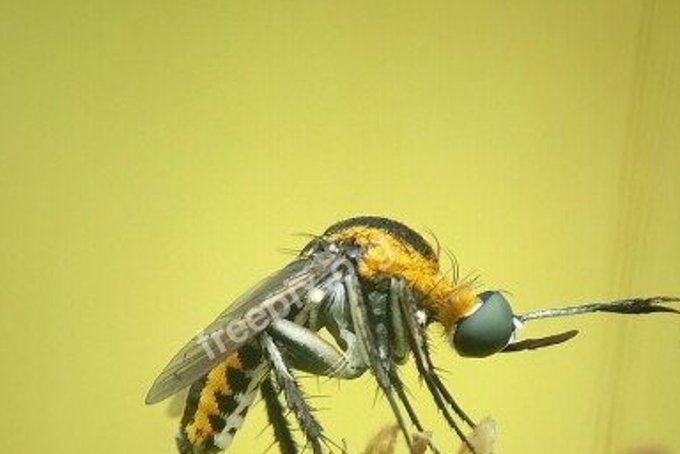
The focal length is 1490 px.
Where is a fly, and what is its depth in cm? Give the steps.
Pixel: (342, 341)
Edge pixels: (146, 399), (672, 298)
Span in the image = sqrt((672 - 146)^2 + (399 - 298)^2) = 536 px
Real span ≈ 1.1 cm
Depth = focal length * real span / span in the image = 1490 * 1.1 / 536 = 3.1 cm
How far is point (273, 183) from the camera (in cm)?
3.4
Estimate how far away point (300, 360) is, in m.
0.031
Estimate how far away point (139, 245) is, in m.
0.034
